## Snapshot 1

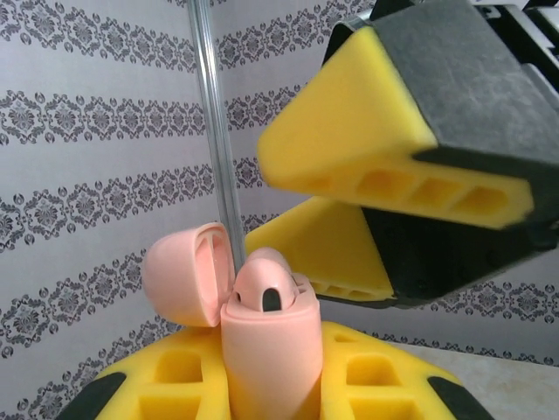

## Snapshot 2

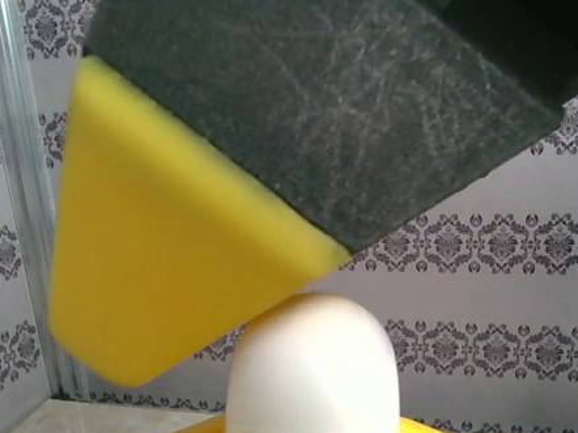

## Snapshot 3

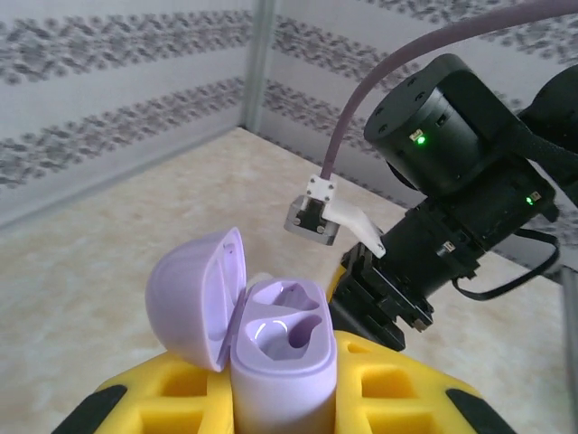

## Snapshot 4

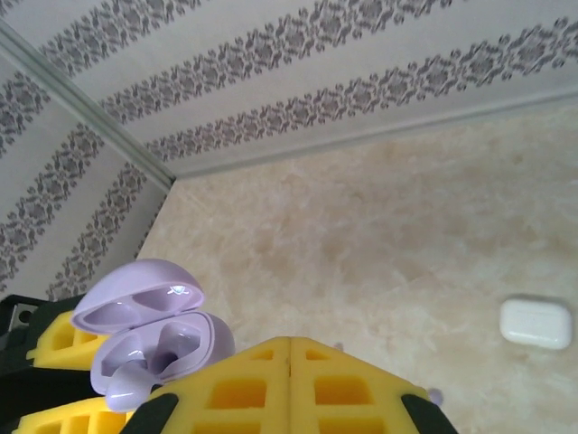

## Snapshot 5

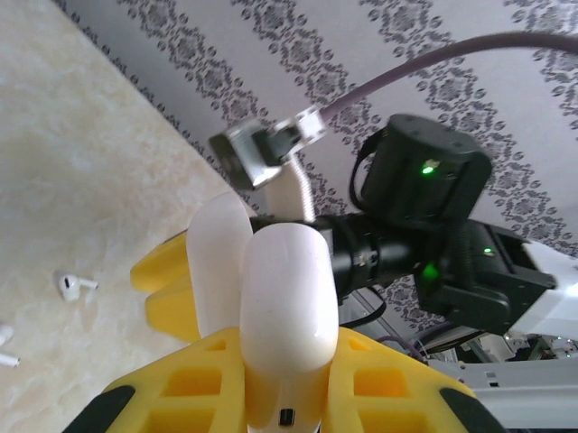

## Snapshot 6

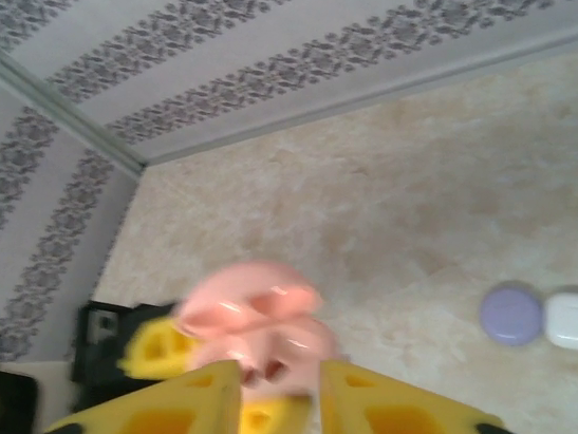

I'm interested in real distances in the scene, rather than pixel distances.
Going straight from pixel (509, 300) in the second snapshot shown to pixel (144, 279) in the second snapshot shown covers 59 cm.
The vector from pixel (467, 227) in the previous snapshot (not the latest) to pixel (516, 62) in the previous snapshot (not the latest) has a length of 34 cm.
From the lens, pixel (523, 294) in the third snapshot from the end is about 38 cm away.
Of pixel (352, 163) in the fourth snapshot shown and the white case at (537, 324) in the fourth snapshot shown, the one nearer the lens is the white case at (537, 324) in the fourth snapshot shown.
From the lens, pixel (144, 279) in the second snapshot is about 6 cm away.
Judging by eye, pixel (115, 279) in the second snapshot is 6 cm from the camera.
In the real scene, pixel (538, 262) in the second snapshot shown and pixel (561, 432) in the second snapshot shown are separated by 22 cm, point to point.
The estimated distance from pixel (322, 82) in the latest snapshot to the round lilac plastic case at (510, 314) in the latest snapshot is 42 cm.
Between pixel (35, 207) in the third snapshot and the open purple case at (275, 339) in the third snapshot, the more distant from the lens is pixel (35, 207) in the third snapshot.
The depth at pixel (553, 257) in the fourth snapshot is 39 cm.
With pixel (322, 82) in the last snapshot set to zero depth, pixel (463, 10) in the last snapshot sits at -14 cm.
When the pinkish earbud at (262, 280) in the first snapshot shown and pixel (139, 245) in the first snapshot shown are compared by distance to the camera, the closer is the pinkish earbud at (262, 280) in the first snapshot shown.
